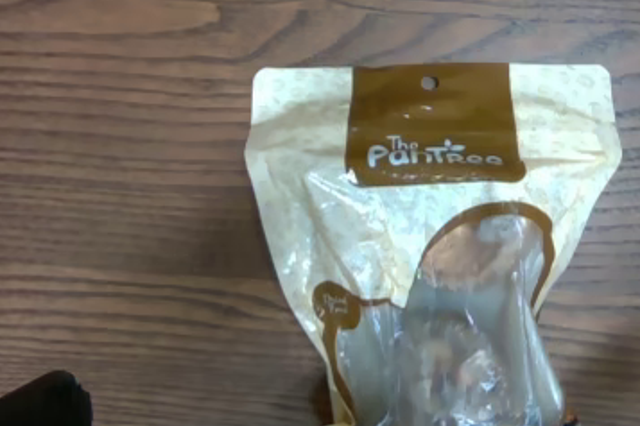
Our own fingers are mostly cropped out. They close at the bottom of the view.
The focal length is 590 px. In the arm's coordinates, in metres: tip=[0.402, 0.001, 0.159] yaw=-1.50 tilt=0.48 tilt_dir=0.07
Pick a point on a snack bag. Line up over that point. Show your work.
Snack bag: pixel (432, 169)
Going straight down, the gripper lands at: (392, 292)
Error right in the image ≈ 0.016 m
Error up in the image ≈ 0.049 m
Image right, in the arm's axes = (cos(yaw), sin(yaw)) = (cos(-1.50), sin(-1.50)) = (0.071, -0.997)
Image up, in the arm's axes = (-sin(yaw), cos(yaw)) = (0.997, 0.071)
Move = error right × image right + error up × image up = 0.016 × (0.071, -0.997) + 0.049 × (0.997, 0.071) = (0.050, -0.012) m
Goal = tip + move = (0.402, 0.001) + (0.050, -0.012) = (0.452, -0.011) m
Distance to move = √(0.050² + (-0.012)²) = 0.051 m
Lined up to begin with (within 0.02 m)? 0.051 ≥ 0.02, so no
